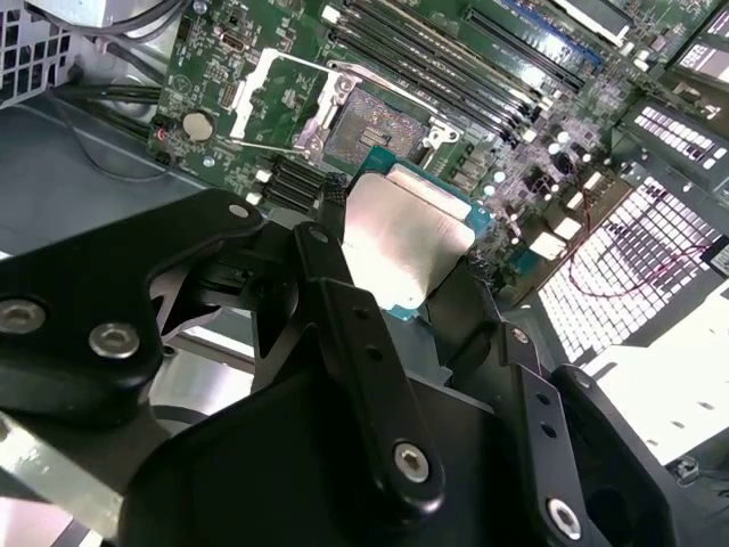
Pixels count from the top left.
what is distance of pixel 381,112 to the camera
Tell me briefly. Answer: It's roughly 31 centimetres from the lens.
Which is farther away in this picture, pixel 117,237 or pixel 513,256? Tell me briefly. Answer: Farther: pixel 513,256
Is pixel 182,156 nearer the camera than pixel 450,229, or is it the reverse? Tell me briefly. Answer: It looks like pixel 450,229 is nearer.
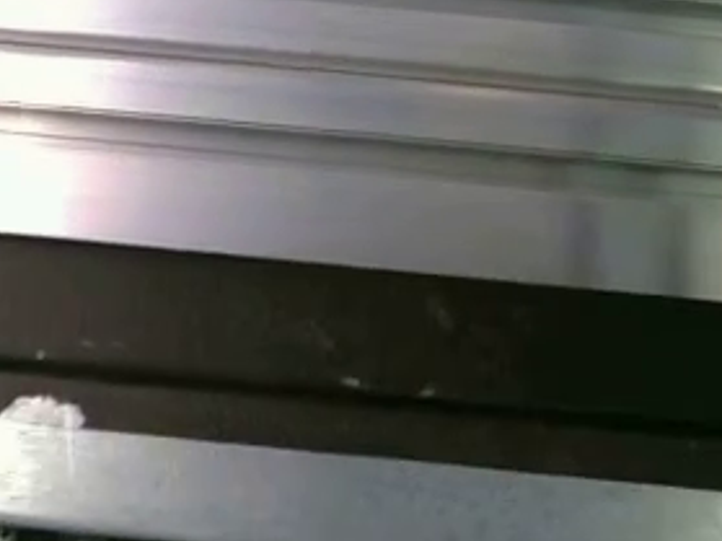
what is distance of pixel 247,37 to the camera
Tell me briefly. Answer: It's roughly 25 centimetres from the lens.
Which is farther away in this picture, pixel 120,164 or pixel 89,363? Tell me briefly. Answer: Farther: pixel 120,164
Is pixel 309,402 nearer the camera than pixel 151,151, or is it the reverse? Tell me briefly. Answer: It looks like pixel 309,402 is nearer.
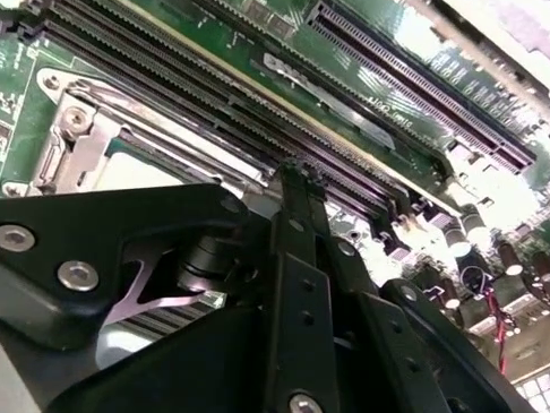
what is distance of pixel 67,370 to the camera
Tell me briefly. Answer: It's roughly 7 centimetres from the lens.
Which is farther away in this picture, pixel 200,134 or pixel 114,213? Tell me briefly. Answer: Farther: pixel 200,134
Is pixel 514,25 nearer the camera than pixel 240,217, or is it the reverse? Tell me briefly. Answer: It looks like pixel 514,25 is nearer.
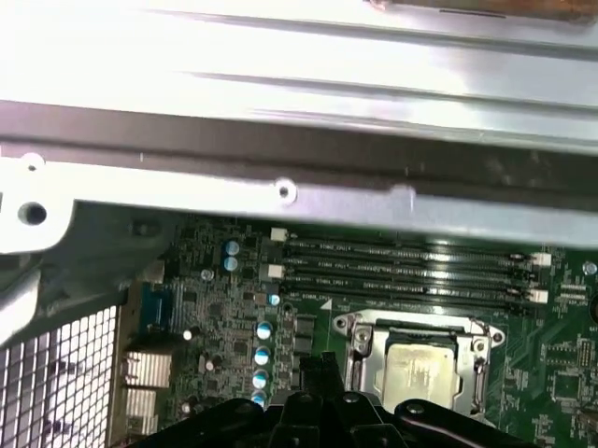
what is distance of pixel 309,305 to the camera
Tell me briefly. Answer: It's roughly 22 centimetres from the lens.
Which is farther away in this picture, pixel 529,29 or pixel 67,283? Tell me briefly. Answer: Farther: pixel 529,29
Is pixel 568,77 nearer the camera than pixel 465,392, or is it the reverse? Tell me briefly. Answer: It looks like pixel 465,392 is nearer.
